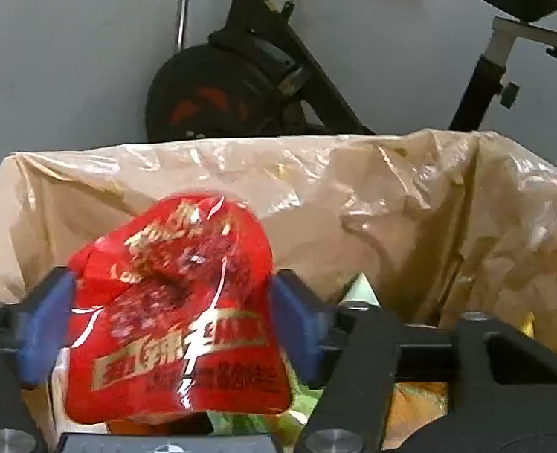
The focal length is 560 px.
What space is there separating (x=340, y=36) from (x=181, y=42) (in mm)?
473

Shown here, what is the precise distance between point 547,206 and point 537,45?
1033mm

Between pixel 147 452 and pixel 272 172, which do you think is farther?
pixel 272 172

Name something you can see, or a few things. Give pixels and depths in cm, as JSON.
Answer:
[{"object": "tan plastic bag", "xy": [405, 195], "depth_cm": 33.7}, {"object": "crumpled red snack packet", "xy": [178, 314], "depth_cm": 14.4}, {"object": "black exercise bike", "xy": [301, 46], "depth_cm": 121.4}]

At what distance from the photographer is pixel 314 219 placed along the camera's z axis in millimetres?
315

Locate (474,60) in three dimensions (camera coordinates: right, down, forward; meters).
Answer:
(0.499, -0.387, 1.276)

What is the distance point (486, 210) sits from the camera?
33.3 centimetres

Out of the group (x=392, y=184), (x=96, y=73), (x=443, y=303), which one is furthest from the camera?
(x=96, y=73)

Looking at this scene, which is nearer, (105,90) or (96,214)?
(96,214)

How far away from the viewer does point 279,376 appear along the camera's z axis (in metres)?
0.143

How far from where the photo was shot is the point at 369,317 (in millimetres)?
106

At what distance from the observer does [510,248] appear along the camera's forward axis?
1.049ft

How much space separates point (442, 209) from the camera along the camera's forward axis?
1.141 feet

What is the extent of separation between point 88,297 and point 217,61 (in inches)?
48.20

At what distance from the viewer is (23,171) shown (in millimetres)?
243

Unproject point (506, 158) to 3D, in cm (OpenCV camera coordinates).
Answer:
(14.2, -3.8, 32.3)

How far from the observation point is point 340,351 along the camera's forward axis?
0.099 m

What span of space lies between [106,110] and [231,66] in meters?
0.379
